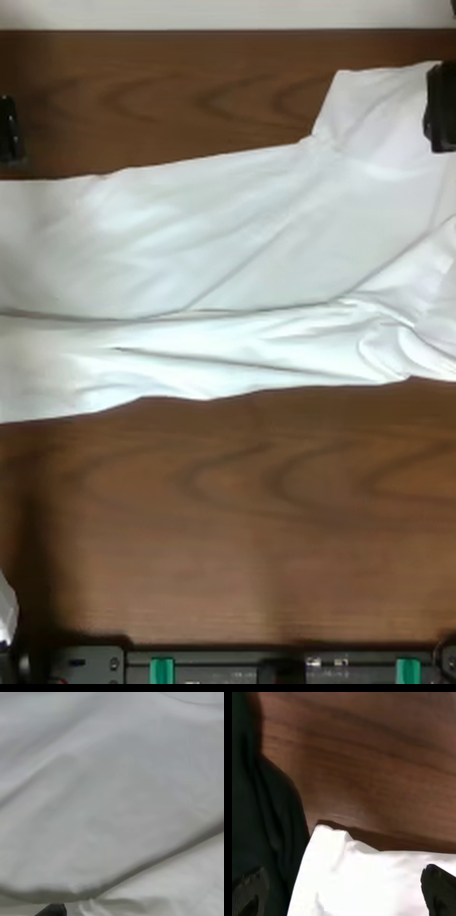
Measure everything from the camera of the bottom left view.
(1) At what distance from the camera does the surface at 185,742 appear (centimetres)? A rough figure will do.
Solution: About 31 cm.
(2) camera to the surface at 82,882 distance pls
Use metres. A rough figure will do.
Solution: Approximately 0.34 m.
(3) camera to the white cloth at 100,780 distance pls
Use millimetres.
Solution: I'd estimate 334 mm.
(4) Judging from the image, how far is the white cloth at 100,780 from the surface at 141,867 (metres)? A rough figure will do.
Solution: Around 0.08 m.
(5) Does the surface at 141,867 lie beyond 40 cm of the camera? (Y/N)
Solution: N.
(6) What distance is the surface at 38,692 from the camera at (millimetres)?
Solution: Roughly 342 mm from the viewpoint.
